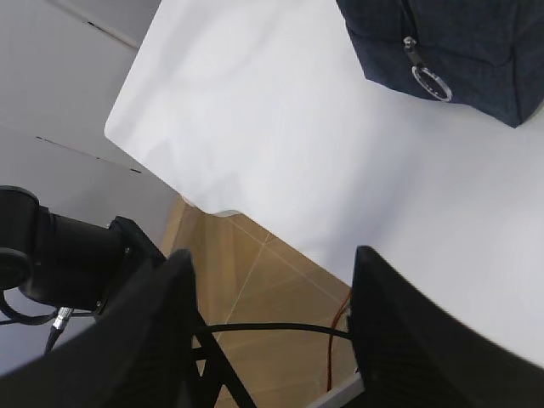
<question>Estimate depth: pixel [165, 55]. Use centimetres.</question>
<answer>70.4 cm</answer>
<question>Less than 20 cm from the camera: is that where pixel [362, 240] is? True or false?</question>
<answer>False</answer>
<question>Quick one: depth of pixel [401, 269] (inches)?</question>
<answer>12.3 in</answer>
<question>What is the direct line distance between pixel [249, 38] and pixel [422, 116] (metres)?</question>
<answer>0.287 m</answer>
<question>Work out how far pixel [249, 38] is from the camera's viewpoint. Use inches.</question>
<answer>21.2 in</answer>
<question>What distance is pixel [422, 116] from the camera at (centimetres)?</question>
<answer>33.4 cm</answer>
